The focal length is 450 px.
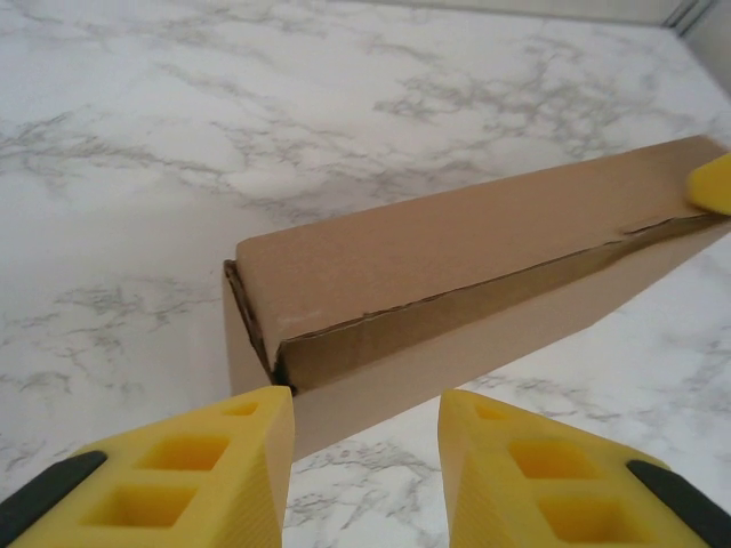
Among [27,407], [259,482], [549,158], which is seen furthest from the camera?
[549,158]

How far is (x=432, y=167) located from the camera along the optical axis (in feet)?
1.37

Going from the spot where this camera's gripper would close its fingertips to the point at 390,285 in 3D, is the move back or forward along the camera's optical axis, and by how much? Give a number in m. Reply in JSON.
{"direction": "forward", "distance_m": 0.047}

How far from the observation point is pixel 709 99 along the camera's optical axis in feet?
2.02

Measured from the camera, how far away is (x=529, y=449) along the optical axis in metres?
0.07

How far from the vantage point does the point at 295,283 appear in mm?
137

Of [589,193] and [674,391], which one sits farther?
[674,391]

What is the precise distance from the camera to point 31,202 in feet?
1.00

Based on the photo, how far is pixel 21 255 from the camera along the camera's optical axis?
0.29m

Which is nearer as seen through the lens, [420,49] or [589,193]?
[589,193]

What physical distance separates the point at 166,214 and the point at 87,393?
5.24 inches

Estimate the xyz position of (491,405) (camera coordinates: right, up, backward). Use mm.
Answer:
(24, -25, -82)

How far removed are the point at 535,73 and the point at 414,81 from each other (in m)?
0.17

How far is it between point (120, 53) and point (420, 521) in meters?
0.44

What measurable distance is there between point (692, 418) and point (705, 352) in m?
0.07

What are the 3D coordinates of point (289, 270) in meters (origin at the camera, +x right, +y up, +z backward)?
(-0.023, 0.001, -0.140)

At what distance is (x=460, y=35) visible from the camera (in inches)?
21.00

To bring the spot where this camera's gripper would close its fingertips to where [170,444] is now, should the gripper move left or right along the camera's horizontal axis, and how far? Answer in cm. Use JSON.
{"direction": "left", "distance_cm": 3.2}

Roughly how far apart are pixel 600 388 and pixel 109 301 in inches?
14.29

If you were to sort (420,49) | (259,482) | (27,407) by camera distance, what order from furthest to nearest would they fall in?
1. (420,49)
2. (27,407)
3. (259,482)

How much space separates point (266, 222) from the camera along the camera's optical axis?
344 mm

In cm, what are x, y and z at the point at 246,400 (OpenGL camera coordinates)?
(-2.2, -2.4, -8.3)

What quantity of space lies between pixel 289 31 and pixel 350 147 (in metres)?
0.16

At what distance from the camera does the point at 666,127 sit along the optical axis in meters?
0.55

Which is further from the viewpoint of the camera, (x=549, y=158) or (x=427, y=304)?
(x=549, y=158)

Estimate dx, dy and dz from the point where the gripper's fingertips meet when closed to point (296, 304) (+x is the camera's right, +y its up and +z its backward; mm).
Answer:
(-21, 20, -37)

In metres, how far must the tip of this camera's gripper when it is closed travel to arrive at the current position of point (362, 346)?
0.05
